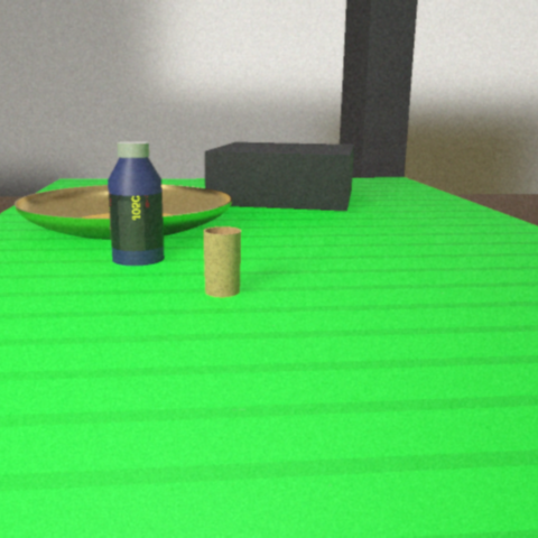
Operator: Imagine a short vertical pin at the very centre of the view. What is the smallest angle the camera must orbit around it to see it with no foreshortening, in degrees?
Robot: 16
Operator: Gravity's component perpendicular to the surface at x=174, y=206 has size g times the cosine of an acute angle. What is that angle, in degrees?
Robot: 24
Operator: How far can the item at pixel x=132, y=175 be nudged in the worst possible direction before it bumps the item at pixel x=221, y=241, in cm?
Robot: 9.6
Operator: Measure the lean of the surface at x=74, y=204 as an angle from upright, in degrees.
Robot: 60
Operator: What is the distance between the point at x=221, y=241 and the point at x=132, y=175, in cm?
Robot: 13.7
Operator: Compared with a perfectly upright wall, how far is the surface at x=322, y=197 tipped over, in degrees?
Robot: 0
